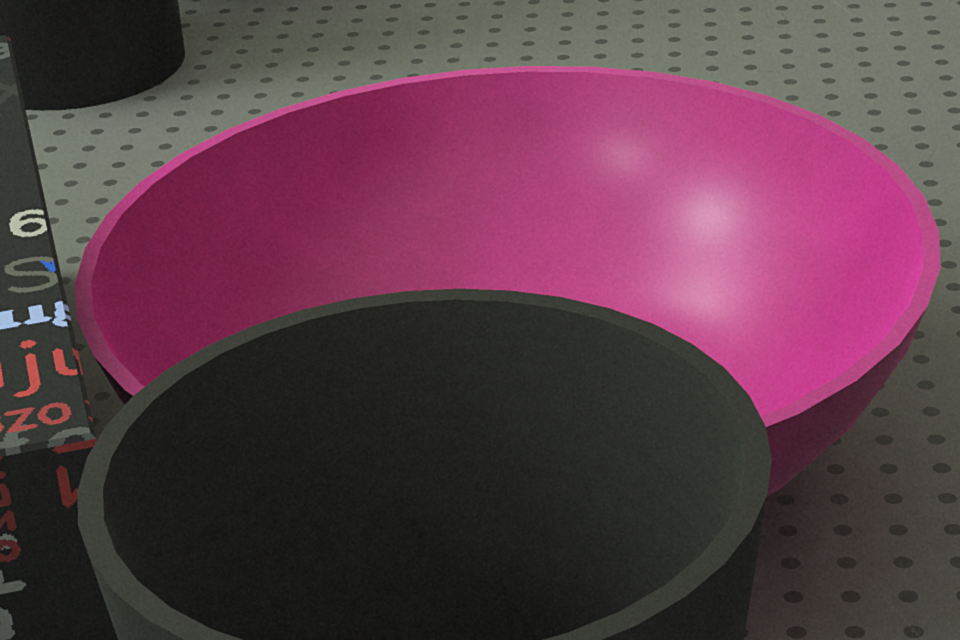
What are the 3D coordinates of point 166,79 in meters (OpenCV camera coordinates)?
(-0.085, -0.065, 0.607)

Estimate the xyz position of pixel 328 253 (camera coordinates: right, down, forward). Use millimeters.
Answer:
(-32, -14, 472)

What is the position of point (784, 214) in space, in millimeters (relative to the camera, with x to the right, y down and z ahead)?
(62, -21, 456)

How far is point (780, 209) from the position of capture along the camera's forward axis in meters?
0.46

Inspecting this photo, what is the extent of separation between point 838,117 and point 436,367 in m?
0.28

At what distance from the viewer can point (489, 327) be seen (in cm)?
29.9

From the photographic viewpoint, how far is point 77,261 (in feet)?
1.70

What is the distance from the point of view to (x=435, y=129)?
1.582 feet

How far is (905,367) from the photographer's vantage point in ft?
1.50

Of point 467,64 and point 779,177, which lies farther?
point 467,64

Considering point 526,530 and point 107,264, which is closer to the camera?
point 526,530

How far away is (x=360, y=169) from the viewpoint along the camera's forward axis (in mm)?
478

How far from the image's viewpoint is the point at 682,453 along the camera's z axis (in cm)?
28.6

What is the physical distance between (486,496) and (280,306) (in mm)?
160

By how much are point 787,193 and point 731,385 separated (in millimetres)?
187

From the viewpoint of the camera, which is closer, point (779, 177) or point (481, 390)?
point (481, 390)

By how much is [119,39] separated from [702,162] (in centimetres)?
19.0

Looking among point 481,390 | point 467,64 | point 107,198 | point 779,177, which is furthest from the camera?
point 467,64

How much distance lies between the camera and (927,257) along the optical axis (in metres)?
0.40

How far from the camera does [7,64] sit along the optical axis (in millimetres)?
469

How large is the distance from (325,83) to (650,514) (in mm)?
323

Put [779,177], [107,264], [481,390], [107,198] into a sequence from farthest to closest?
[107,198], [779,177], [107,264], [481,390]

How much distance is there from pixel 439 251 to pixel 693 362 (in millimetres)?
203
